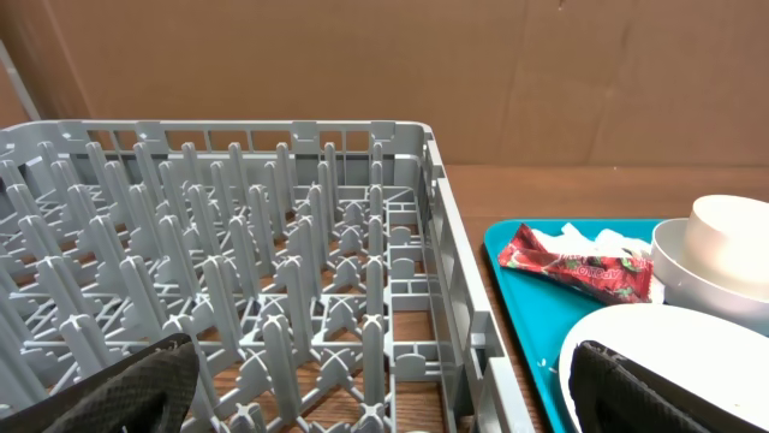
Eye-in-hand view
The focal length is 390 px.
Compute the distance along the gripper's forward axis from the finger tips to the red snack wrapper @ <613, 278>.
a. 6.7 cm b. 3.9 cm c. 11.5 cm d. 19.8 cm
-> d
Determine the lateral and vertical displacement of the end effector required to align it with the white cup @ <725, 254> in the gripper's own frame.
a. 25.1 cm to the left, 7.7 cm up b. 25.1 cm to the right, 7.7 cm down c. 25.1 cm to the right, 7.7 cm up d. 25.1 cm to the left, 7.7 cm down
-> b
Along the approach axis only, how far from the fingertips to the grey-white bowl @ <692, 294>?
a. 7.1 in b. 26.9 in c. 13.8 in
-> a
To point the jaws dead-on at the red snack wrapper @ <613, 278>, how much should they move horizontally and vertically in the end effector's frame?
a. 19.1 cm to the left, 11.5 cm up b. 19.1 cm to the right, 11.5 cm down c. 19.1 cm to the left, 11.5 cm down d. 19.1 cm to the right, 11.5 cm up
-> b
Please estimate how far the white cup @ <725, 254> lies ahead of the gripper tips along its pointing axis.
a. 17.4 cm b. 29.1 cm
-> a
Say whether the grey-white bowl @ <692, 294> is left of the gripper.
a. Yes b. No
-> b
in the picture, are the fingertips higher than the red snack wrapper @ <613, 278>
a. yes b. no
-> b
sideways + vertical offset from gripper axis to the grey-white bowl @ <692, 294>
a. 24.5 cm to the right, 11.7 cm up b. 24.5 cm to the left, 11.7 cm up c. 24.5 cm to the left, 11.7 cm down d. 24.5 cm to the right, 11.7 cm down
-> d
